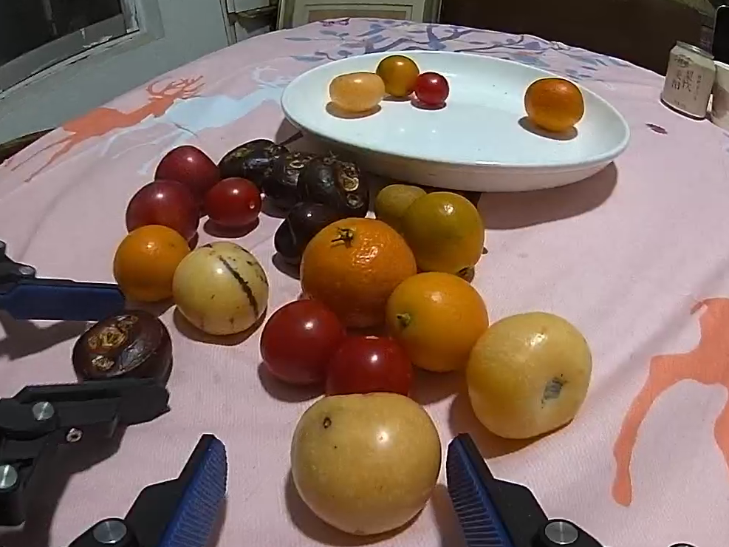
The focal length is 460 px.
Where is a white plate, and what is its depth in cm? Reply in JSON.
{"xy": [481, 143], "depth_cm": 29.2}
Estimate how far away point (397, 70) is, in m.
0.335
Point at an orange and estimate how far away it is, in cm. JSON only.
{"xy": [436, 313], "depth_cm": 14.6}
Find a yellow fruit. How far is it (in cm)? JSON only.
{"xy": [529, 366], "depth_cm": 12.9}
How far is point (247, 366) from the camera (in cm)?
17.5
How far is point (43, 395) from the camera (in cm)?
12.1
